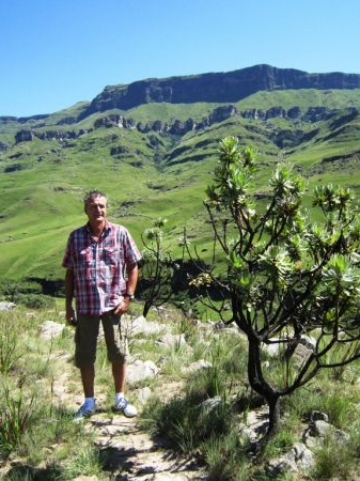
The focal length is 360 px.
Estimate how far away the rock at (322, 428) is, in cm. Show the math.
Endpoints: (310, 428), (335, 428)
Actual size: about 31.1 cm
Size in pixels = 335 - 310 = 25 px
Distance from the camera = focal length * actual size / size in pixels = 360 * 31.1 / 25 = 447.8 cm
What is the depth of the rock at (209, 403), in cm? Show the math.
Endpoints: (201, 409), (222, 397)
Actual size: about 32.5 cm
Size in pixels = sqrt((222 - 201)^2 + (409 - 397)^2) = 24 px
Distance from the camera = focal length * actual size / size in pixels = 360 * 32.5 / 24 = 487.5 cm
